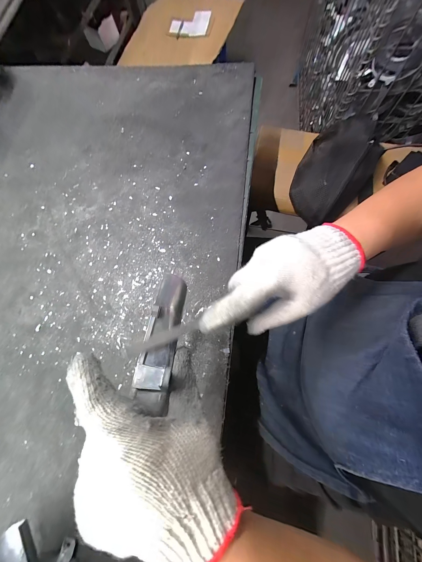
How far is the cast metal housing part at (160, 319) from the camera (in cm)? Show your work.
Opposite edges: (169, 274), (147, 412)
Real size: about 13.7 cm
Apparent size = sqrt((169 - 147)^2 + (412 - 274)^2) = 140 px
Focal length: about 220 px
Depth = focal length * real size / apparent size = 220 * 13.7 / 140 = 21.5 cm
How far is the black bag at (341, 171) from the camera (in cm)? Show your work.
Opposite edges: (374, 123), (293, 208)
Real size: about 27.4 cm
Apparent size = sqrt((374 - 293)^2 + (208 - 123)^2) = 117 px
Depth = focal length * real size / apparent size = 220 * 27.4 / 117 = 51.5 cm
